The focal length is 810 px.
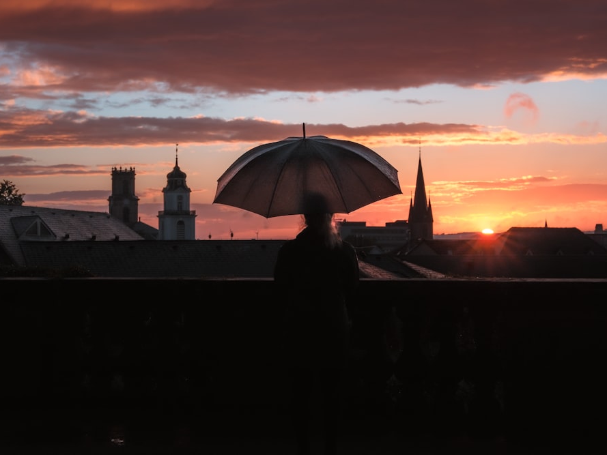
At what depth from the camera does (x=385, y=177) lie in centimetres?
569

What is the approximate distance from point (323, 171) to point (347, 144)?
0.39m

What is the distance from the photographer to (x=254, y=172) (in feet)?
18.3

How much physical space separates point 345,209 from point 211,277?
1.93 meters

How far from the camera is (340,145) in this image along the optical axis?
565cm

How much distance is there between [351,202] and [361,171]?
0.27 metres

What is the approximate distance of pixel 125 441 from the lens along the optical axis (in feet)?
19.8

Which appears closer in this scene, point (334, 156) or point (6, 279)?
point (334, 156)

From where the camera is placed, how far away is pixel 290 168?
5.45m

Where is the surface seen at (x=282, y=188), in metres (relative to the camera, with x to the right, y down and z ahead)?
(-0.14, -0.26, 5.47)

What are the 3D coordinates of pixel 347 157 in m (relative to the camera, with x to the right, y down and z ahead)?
(0.30, -0.48, 5.57)

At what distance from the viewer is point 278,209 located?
5467 millimetres

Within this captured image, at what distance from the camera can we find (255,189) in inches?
220

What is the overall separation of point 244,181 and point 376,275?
206 feet

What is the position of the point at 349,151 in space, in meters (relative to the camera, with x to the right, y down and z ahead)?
(0.32, -0.53, 5.60)

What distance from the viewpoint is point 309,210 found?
5.19 meters

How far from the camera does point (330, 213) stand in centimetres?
525

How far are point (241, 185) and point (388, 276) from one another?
6324 cm

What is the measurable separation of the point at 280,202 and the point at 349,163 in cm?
55

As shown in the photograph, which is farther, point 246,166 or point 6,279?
point 6,279
